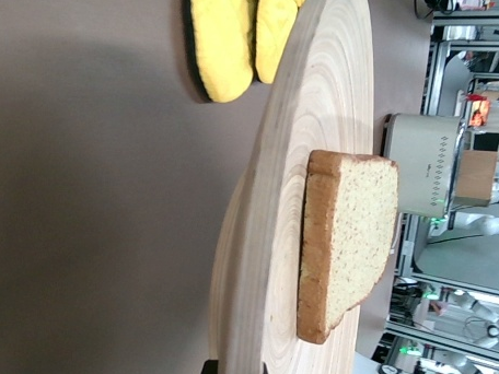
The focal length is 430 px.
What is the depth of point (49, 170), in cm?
25.3
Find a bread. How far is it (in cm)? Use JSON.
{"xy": [351, 188], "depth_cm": 23.1}
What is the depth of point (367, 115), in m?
0.29
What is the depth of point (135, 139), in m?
0.31
